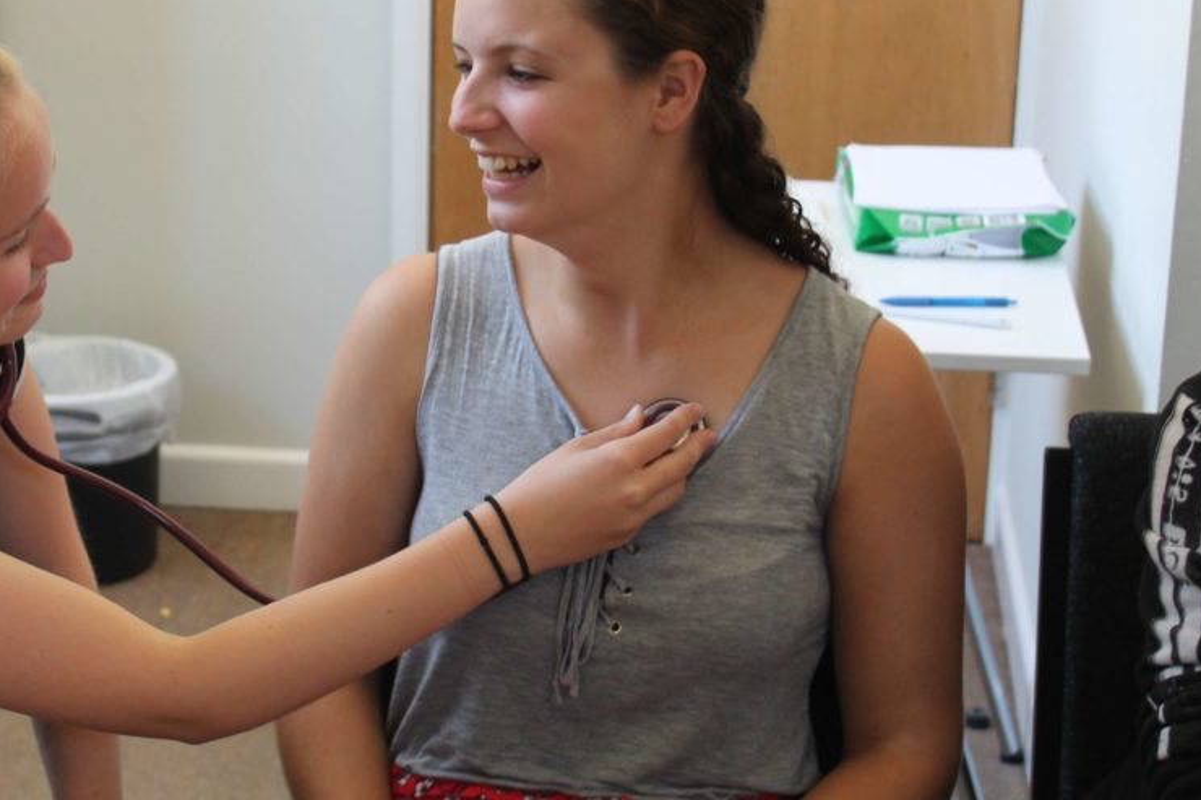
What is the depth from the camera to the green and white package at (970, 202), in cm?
212.3
